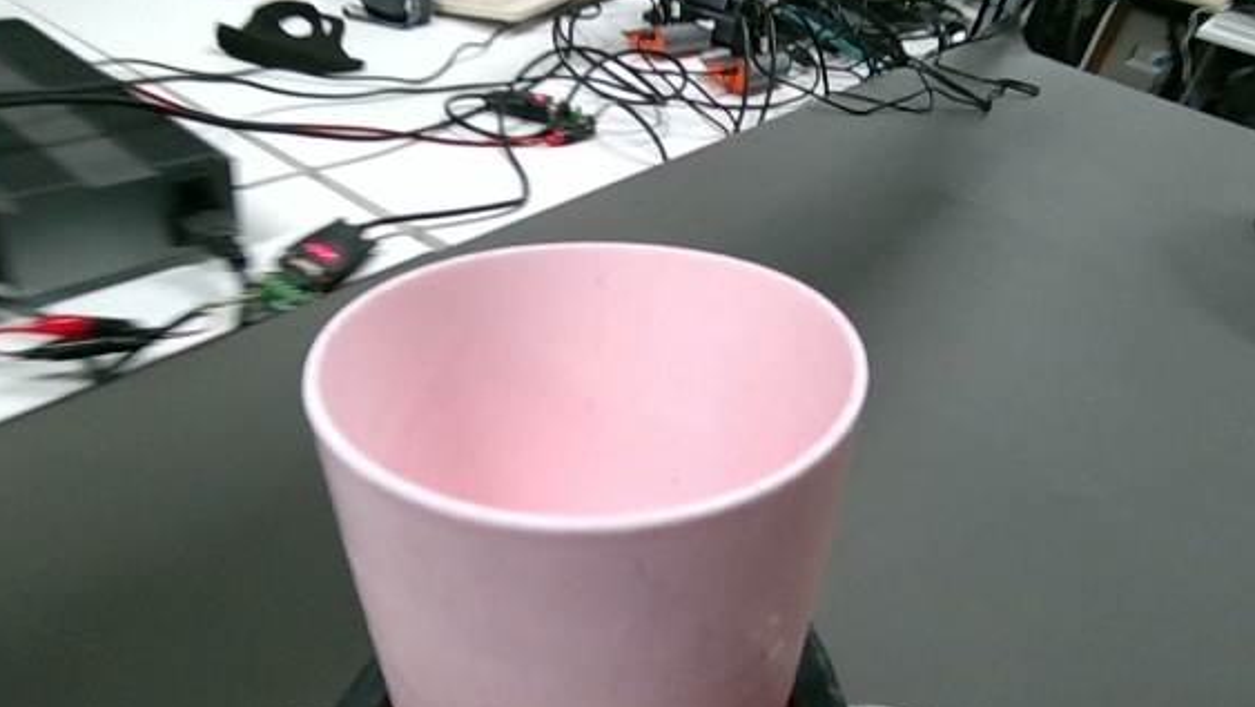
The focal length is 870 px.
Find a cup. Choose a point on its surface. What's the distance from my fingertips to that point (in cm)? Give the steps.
Where the fingertips would meet: at (606, 697), depth ≈ 16.4 cm
Cup: at (587, 440), depth ≈ 15.4 cm
Forward = object depth − fingertip depth = 15.4 − 16.4 = -1.0 cm
Right of the fingertips ≈ -0.3 cm
Down from the fingertips ≈ -5.0 cm
Total distance = √(forward² + right² + down²) = √((-1.0)² + (-0.3)² + (-5.0)²) = 5.1 cm
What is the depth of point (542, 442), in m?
0.152
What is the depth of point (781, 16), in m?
1.036
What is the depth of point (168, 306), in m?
0.442
